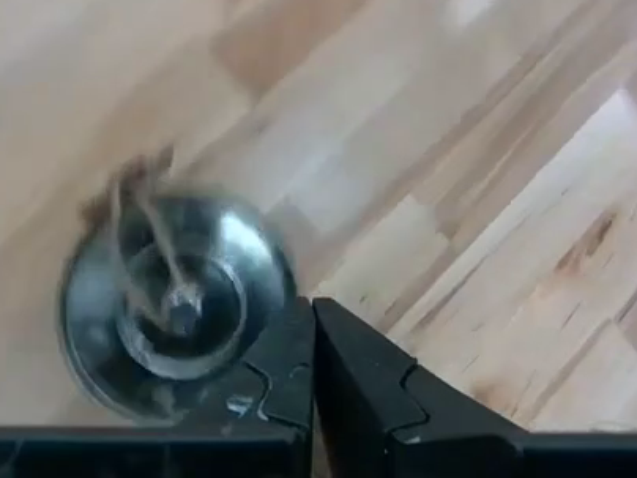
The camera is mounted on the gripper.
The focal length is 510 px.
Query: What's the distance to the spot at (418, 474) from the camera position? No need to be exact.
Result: Depth: 5 cm.
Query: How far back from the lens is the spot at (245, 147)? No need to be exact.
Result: About 27 cm.
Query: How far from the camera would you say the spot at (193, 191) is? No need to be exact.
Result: Roughly 26 cm.
